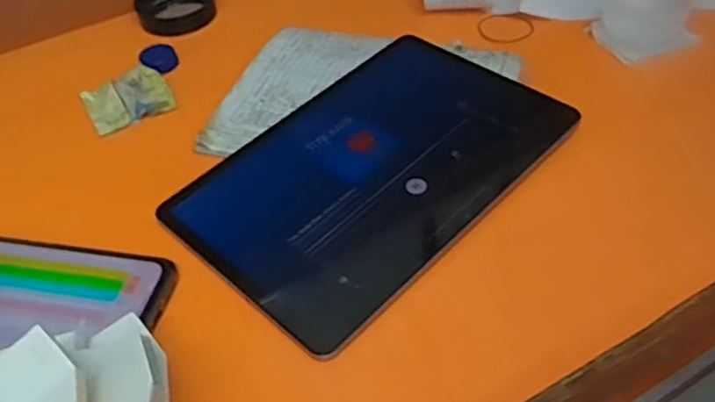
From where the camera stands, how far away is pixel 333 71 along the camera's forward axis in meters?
0.53

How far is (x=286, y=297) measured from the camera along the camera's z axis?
0.38 m

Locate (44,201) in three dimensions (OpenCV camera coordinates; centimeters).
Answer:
(-21.6, 0.0, 45.7)

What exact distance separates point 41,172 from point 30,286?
0.385ft

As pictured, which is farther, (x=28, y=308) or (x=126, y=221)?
(x=126, y=221)

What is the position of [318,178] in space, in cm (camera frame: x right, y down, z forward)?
(-2.6, -1.5, 43.8)

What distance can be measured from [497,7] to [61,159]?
1.241ft

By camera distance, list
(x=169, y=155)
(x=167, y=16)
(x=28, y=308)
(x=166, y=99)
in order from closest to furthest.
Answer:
(x=28, y=308) < (x=169, y=155) < (x=166, y=99) < (x=167, y=16)

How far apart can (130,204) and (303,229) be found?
0.413 feet

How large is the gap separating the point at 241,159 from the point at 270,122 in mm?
44

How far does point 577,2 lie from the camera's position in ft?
1.82

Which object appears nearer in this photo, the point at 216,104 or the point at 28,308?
the point at 28,308

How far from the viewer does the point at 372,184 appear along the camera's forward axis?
0.43 metres

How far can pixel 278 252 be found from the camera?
1.311 feet

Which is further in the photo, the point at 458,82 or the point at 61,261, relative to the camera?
the point at 458,82

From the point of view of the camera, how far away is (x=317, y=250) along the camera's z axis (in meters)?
0.40

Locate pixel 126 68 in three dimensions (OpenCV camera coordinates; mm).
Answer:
(-198, -114, 567)

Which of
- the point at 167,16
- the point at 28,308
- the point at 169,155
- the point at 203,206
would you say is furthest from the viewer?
the point at 167,16

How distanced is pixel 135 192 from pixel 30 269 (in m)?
0.08

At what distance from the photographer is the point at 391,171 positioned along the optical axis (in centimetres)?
43.5

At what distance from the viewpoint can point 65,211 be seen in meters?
0.45

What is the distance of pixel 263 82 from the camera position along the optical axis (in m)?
0.52

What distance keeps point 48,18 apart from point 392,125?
38.0 centimetres
